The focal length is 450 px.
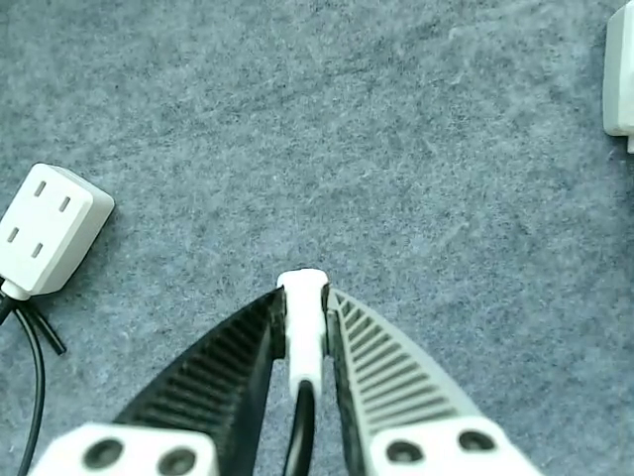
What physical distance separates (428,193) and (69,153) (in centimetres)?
15.8

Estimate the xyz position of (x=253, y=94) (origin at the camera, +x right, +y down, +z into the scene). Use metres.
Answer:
(-0.027, -0.062, 0.194)

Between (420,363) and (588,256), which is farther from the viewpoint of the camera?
(588,256)

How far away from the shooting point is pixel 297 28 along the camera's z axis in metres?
0.192

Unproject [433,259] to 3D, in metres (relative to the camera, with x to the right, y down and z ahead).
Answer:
(0.050, 0.009, 0.191)

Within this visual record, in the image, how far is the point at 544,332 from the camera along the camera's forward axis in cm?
18.9

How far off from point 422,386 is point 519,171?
13.2cm

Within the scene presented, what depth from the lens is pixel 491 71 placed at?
18.8 cm

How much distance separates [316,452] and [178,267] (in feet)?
0.331

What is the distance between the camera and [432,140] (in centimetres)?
19.1

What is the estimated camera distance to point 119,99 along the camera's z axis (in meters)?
0.198

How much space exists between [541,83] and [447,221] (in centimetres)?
6.9

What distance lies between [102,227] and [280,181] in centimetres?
8.2

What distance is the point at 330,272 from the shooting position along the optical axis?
7.64 inches

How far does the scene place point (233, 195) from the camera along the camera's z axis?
19.6cm

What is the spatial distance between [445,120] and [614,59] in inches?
2.78

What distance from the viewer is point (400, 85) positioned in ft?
0.625

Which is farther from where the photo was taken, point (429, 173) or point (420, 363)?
point (429, 173)

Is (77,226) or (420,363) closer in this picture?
(420,363)

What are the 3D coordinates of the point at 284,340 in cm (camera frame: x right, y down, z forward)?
(-0.9, 2.8, 12.1)

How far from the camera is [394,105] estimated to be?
191mm
